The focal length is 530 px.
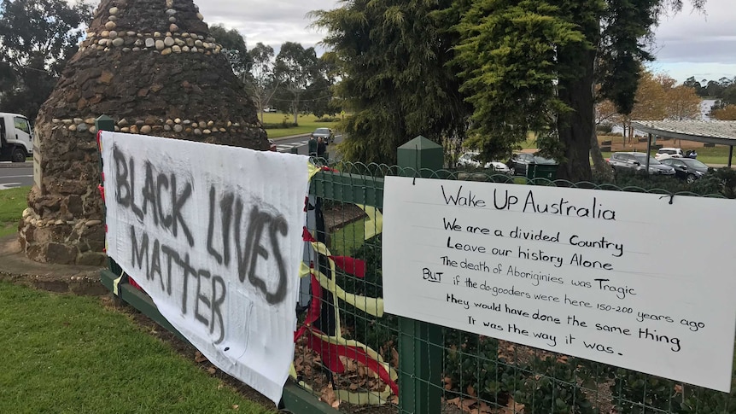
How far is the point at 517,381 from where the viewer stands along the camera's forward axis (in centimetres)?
305

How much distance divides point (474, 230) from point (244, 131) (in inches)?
225

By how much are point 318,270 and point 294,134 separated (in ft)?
181

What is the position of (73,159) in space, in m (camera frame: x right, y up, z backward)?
(-3.61, 0.59, -6.53)

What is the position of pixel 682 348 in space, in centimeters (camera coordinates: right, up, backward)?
(109, -49, -184)

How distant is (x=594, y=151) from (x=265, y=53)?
52.4 meters

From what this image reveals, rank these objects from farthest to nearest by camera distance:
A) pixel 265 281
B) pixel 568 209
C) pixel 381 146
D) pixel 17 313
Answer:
pixel 381 146, pixel 17 313, pixel 265 281, pixel 568 209

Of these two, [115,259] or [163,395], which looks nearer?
[163,395]

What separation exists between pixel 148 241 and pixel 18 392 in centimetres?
148

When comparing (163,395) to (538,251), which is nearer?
(538,251)

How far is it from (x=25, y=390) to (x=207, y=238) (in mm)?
1725

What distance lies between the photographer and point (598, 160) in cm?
2236

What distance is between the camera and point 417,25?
1119 cm

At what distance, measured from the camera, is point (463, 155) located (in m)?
13.2

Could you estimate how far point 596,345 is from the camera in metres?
2.04

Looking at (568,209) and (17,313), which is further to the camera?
(17,313)

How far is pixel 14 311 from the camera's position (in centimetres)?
538

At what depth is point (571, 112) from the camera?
10852mm

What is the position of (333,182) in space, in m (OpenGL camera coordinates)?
(-0.19, 0.14, -2.98)

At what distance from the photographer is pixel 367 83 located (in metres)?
12.1

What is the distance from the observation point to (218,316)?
3848mm

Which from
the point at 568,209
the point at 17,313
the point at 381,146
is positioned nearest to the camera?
the point at 568,209

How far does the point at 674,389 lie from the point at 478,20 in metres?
8.68
